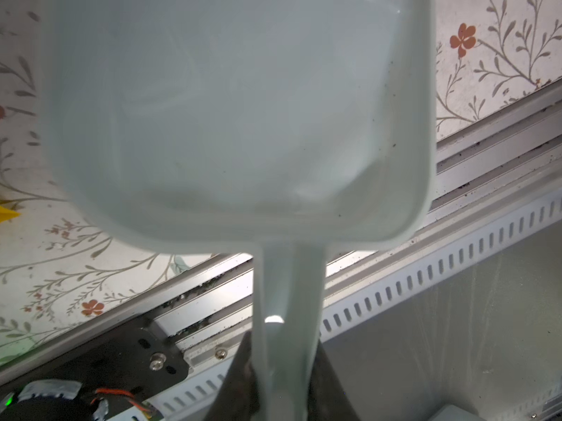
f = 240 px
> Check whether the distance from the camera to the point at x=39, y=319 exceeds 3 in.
yep
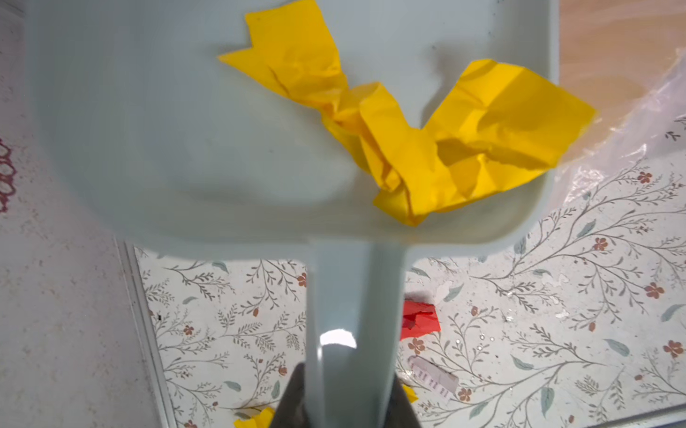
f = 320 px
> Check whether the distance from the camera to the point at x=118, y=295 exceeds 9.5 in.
yep
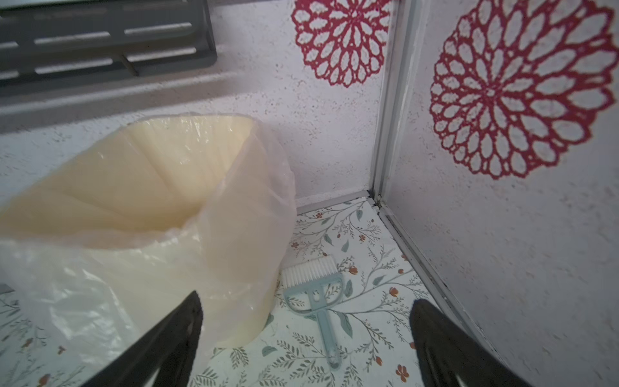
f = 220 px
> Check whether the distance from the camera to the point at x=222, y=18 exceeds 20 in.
nope
